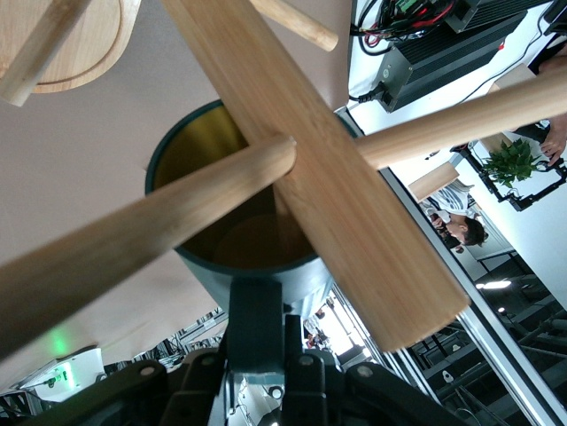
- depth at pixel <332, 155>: 3.3 in
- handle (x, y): <255, 311>
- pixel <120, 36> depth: 10.9 in
